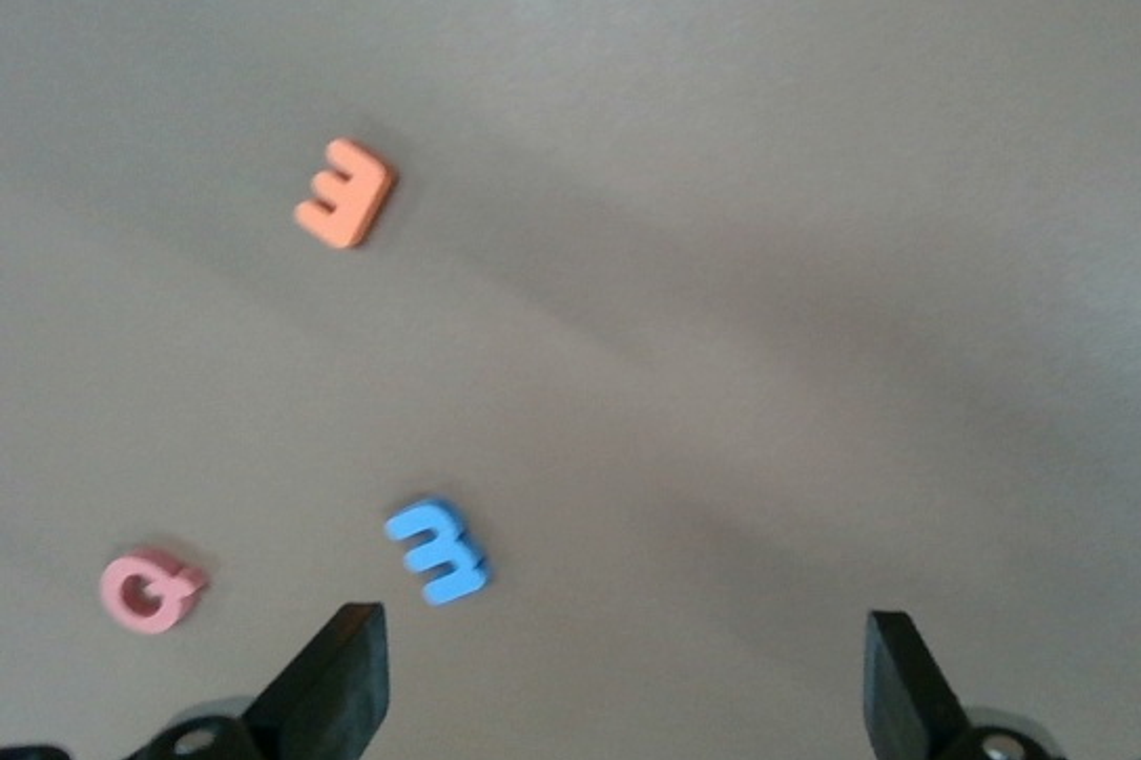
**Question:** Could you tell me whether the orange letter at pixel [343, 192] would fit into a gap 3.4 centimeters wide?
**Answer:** Yes

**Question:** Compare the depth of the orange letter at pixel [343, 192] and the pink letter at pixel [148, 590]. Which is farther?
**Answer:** The pink letter

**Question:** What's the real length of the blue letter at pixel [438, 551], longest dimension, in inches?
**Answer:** Approx. 1.5 inches

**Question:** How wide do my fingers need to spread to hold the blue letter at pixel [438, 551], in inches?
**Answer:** Approx. 1.0 inches

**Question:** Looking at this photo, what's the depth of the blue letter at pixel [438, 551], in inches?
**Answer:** Approx. 11.3 inches

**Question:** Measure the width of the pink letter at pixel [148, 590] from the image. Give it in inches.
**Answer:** Approx. 1.3 inches

